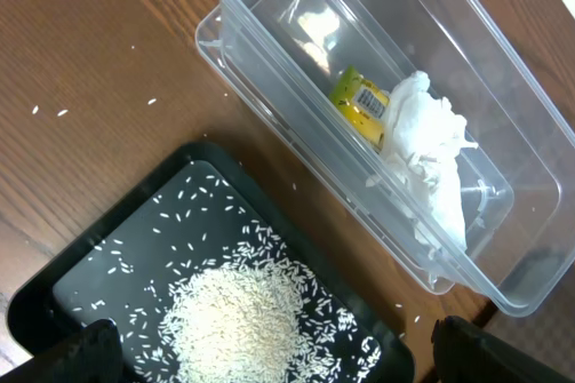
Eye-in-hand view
| L/R of the black tray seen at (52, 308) w.r.t. gripper | left |
| the black tray axial distance ahead of gripper (metres) | 0.144 |
